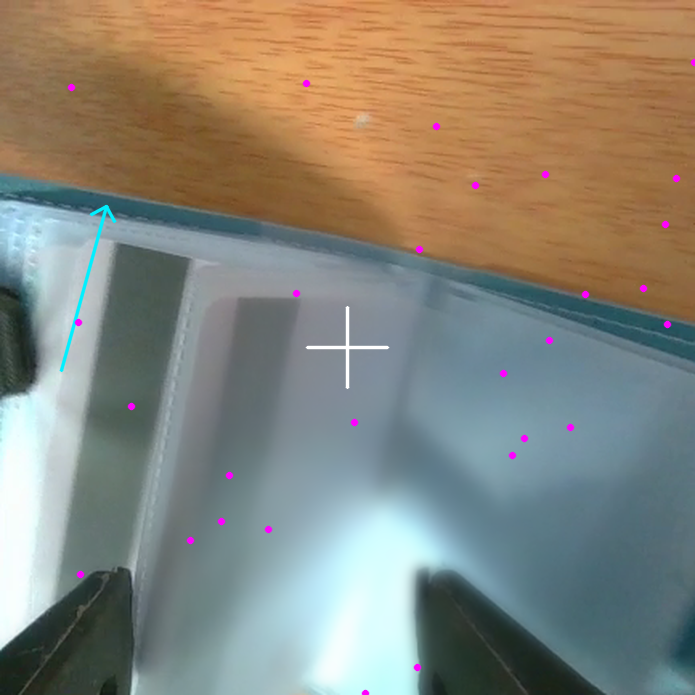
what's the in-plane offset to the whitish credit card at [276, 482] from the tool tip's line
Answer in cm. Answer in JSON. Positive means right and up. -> {"right_cm": 0.0, "up_cm": 1.3}
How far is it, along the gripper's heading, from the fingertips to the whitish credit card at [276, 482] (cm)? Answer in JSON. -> {"answer_cm": 1.3}
